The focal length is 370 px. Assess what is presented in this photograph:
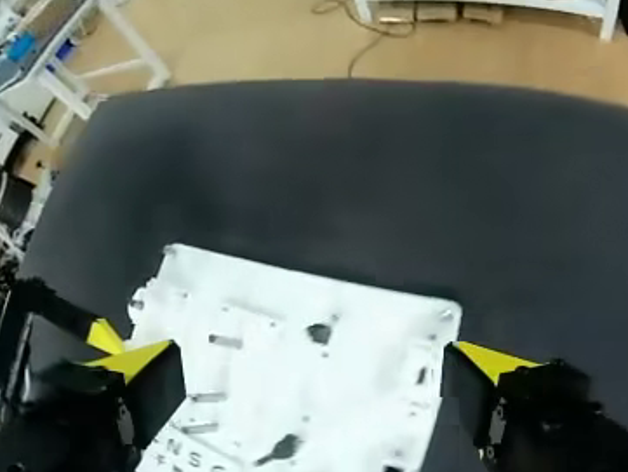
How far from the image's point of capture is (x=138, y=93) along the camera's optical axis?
0.53 m

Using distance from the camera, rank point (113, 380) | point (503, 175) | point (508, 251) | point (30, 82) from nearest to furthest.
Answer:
point (113, 380) → point (508, 251) → point (503, 175) → point (30, 82)

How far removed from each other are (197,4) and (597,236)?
261.1cm

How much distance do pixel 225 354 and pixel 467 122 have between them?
30.5cm

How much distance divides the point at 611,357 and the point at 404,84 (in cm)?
32.6

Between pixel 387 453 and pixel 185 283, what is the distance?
9.63 inches

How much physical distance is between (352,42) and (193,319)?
1.41m

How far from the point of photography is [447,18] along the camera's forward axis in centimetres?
124.2

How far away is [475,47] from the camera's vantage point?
1.18 m

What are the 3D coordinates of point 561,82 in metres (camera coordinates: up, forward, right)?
(0.534, 1.002, 0.869)

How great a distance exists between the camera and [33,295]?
0.22 m

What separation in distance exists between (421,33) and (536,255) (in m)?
1.36

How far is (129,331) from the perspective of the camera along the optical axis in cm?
36.3

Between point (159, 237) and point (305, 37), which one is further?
point (305, 37)

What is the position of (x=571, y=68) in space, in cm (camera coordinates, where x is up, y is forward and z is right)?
(60.4, 100.1, 93.9)

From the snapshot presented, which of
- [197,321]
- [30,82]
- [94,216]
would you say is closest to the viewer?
[197,321]

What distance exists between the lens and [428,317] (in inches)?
10.32

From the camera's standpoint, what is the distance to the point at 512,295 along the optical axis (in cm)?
24.8

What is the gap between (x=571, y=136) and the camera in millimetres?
270

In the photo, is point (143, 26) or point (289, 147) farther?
point (143, 26)

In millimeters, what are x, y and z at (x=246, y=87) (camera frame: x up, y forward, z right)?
(189, 442, -88)

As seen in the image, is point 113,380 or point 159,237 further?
point 159,237

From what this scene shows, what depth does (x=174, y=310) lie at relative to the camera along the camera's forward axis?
0.33 m
